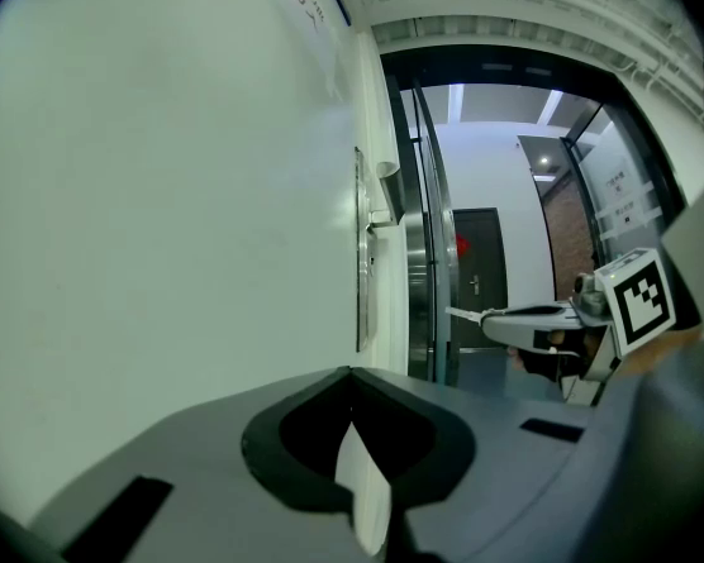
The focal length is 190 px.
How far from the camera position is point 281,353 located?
0.400ft

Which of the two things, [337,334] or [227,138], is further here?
[337,334]

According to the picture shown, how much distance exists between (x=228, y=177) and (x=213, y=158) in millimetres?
13

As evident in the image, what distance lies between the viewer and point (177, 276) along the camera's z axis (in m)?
0.060

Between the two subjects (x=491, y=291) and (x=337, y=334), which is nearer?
(x=337, y=334)

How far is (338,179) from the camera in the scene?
8.59 inches

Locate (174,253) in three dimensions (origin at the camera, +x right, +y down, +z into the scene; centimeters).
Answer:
(-7.0, -1.0, 5.9)

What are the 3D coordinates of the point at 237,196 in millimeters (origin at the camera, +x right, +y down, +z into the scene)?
(-61, -45, 87)

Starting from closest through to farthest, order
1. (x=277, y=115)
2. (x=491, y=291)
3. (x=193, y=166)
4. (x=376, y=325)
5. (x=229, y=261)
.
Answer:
(x=193, y=166)
(x=229, y=261)
(x=277, y=115)
(x=376, y=325)
(x=491, y=291)

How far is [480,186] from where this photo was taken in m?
2.852

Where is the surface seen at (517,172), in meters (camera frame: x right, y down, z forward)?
(3.154, -2.009, 2.629)

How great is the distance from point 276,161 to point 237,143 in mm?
36

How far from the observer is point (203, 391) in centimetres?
6.7

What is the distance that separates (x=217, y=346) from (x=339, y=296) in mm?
148

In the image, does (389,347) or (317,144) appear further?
(389,347)

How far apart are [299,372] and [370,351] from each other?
20.5 cm

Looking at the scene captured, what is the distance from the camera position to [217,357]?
0.076 m

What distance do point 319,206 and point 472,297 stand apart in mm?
3349

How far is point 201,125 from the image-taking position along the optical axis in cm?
5.9

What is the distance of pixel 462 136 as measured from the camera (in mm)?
2961

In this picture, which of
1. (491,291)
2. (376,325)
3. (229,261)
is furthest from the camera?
(491,291)

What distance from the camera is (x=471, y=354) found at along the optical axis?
2662 millimetres

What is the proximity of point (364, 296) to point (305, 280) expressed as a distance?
0.440 ft
